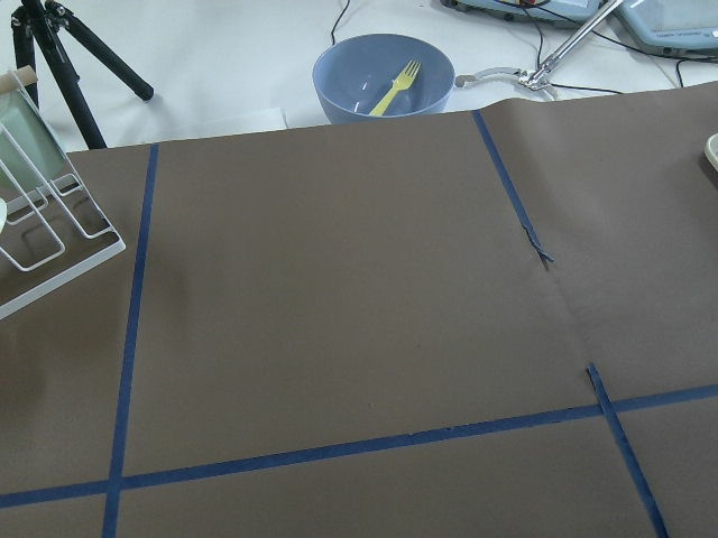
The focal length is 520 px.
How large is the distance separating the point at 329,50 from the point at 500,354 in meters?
0.504

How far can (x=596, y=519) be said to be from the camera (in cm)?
38.5

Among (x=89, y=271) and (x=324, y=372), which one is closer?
(x=324, y=372)

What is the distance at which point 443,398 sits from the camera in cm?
44.1

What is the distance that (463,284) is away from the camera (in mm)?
508

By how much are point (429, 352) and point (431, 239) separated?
0.130m

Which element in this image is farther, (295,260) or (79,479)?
(295,260)

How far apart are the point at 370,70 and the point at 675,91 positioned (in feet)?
1.359

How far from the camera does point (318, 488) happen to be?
0.400 meters

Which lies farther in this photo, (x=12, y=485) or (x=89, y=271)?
(x=89, y=271)

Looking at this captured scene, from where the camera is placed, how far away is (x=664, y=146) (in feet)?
2.029

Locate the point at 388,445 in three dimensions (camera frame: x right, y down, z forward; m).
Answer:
(0.023, 0.139, 0.419)

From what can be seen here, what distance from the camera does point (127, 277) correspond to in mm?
515

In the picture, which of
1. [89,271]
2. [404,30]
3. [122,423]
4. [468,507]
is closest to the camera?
[468,507]

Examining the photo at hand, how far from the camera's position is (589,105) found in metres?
0.661

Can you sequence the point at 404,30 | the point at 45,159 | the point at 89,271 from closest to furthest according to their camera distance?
the point at 45,159 < the point at 89,271 < the point at 404,30

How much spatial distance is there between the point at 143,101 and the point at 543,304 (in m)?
0.696

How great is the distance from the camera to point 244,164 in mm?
605

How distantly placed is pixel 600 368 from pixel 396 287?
0.639 feet

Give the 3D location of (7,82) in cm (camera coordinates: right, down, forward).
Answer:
(-28.8, -15.5, 42.4)

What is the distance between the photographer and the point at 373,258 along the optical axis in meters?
0.527

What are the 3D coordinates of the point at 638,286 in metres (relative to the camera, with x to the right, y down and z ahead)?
(0.270, 0.014, 0.505)

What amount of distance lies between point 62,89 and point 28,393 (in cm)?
43.2
